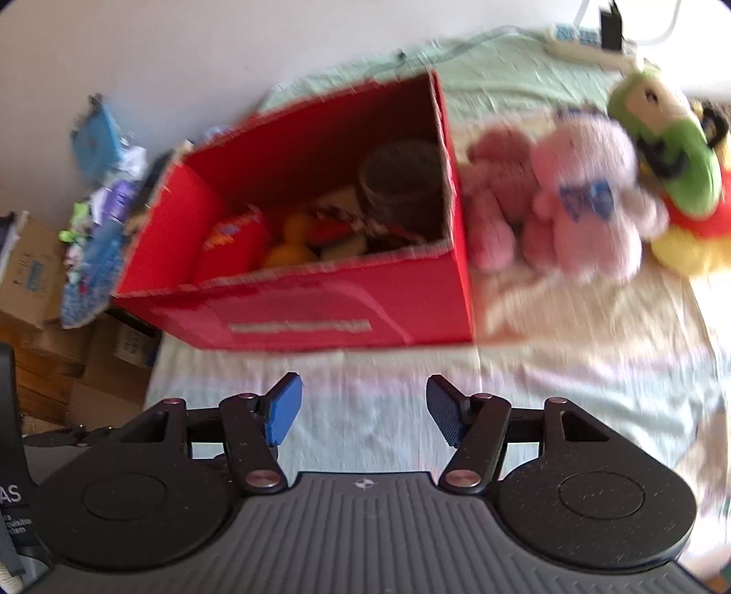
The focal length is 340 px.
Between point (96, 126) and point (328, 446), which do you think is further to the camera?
point (96, 126)

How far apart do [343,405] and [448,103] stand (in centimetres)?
40.5

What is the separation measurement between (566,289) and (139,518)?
29.6 cm

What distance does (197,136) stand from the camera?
2.463ft

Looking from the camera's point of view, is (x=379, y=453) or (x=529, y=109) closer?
(x=379, y=453)

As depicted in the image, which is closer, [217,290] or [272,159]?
[217,290]

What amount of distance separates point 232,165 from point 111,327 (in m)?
1.168

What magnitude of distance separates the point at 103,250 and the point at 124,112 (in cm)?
40.0

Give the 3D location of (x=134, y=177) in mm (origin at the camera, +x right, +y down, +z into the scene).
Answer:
(-627, -321, 729)

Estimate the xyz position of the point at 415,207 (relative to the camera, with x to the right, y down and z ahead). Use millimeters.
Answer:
(42, -75, 280)

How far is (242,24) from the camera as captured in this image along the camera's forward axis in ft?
1.626

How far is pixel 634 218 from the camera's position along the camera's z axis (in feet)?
0.574

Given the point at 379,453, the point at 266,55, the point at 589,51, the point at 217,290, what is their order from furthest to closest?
the point at 266,55, the point at 589,51, the point at 379,453, the point at 217,290

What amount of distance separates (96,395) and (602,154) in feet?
7.210

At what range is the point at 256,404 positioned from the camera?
0.095 meters

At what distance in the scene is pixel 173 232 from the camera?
0.326 m

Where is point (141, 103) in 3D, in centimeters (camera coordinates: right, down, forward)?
(-57.9, -49.8, 63.5)

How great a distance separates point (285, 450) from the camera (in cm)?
27.1

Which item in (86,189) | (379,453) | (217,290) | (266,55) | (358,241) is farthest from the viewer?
(86,189)

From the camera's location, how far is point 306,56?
0.572 meters

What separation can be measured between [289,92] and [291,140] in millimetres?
394

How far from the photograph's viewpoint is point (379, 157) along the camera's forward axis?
12.33 inches

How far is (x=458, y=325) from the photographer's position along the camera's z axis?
0.747 feet
